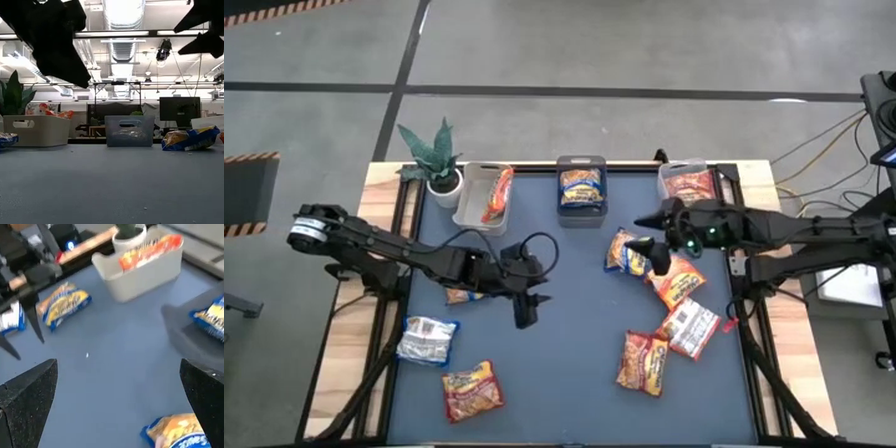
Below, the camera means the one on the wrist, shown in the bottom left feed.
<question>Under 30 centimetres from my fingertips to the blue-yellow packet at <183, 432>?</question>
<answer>yep</answer>
